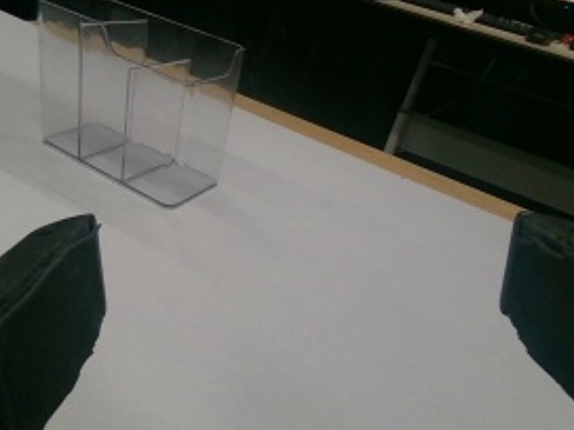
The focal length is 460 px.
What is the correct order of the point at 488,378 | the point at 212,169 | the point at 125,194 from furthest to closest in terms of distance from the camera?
the point at 212,169
the point at 125,194
the point at 488,378

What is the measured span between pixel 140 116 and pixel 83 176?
6.6cm

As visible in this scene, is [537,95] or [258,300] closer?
[258,300]

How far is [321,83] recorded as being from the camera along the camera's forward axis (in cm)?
171.7

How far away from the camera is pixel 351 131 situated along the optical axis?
5.858 feet

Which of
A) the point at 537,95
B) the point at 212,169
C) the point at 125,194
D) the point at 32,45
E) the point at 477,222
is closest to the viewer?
the point at 125,194

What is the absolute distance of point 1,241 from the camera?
233mm

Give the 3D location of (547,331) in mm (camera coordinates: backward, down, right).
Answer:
(-80, 20, 44)

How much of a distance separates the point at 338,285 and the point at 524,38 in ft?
3.828

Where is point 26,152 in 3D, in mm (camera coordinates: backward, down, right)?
(-312, -44, -184)

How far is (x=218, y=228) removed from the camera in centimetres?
29.3

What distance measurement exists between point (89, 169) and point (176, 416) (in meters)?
0.198

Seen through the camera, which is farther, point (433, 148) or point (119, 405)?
point (433, 148)

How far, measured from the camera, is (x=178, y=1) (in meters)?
1.660

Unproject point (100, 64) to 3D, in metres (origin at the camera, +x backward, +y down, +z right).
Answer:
(-0.271, -0.092, -0.114)

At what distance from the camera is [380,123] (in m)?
1.732

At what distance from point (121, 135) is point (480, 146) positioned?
162.8 cm

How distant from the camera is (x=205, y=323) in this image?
22.4 cm

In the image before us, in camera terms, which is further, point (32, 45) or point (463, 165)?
point (463, 165)

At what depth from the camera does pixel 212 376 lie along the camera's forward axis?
0.654 ft

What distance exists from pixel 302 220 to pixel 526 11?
1.431 meters

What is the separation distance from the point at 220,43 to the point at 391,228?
0.181m

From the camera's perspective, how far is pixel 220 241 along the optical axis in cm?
28.2
